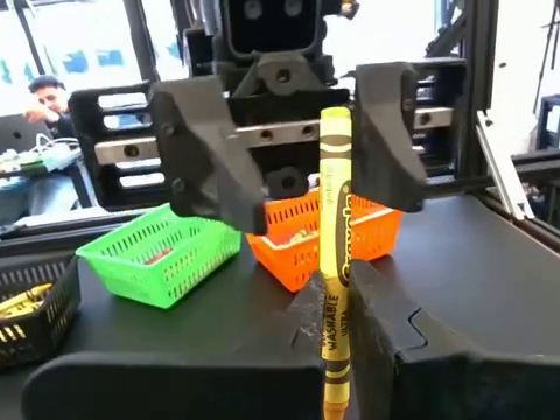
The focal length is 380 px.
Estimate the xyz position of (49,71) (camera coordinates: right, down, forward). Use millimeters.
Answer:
(-1761, -1057, 2887)

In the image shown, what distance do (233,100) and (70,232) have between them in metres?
0.49

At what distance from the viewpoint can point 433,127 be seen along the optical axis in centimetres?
18.9

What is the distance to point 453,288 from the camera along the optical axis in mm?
334

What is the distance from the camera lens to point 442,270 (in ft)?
1.19

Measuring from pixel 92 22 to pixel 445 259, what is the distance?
3230 millimetres

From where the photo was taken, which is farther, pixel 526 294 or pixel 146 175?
pixel 526 294

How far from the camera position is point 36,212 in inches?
81.58

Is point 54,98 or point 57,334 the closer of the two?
point 57,334

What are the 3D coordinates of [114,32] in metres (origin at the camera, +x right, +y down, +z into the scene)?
(-1.246, -1.343, 2.853)

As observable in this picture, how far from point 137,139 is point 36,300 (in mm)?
306

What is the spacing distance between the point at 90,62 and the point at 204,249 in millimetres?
3099

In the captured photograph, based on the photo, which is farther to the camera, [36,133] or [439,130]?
[36,133]

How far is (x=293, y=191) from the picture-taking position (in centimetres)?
19.3

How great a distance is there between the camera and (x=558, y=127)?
2380mm

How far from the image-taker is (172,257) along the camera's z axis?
0.35 meters

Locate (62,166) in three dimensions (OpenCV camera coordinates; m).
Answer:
(-1.017, -0.205, 1.767)

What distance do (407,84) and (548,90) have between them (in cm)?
353.7

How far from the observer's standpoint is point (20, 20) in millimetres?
2730

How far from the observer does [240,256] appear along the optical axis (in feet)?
1.46

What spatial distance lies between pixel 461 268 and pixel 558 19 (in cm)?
340.0

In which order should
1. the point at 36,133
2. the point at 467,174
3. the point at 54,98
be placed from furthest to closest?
1. the point at 54,98
2. the point at 36,133
3. the point at 467,174

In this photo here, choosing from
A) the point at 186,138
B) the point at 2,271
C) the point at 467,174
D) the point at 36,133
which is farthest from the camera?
the point at 36,133
